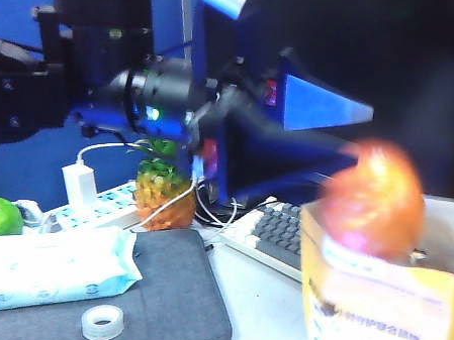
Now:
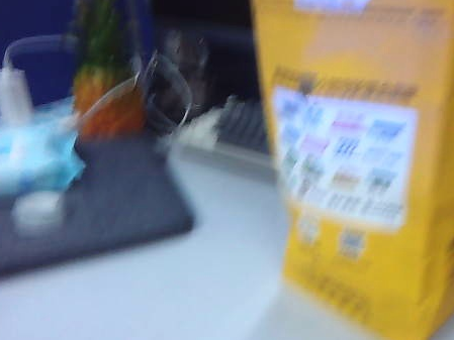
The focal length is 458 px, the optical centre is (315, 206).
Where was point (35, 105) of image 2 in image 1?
[98, 192]
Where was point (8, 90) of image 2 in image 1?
[78, 182]
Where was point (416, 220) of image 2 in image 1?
out of view
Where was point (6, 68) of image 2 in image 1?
[78, 165]
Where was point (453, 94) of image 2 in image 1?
out of view
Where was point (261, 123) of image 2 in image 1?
[297, 230]
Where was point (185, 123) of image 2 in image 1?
[230, 219]
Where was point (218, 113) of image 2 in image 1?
[260, 212]
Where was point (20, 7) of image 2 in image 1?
hidden
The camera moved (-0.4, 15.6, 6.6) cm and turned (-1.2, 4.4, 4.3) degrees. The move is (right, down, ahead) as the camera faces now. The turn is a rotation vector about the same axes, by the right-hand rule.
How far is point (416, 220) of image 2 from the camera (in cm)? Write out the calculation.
Same point in image 1: out of view, so can't triangulate
Estimated depth ≈ 31.8 cm
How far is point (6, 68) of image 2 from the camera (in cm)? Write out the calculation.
Same point in image 1: (78, 165)
Lens distortion: small
Corrected for the turn = (78, 165) rotated by (1.2, -4.4, -4.3) degrees = (28, 173)
Shift in y = 173 - 68 = 105 px
Pixels from centre = 173 - 206 = -33 px
Depth = (focal length × move down - pixels from centre × move ahead) / shift = (458 × 15.6 - (-33) × 6.6) / 105 = (7144.8 - (-217.8)) / 105 = 7362.6 / 105 = 70.1 cm
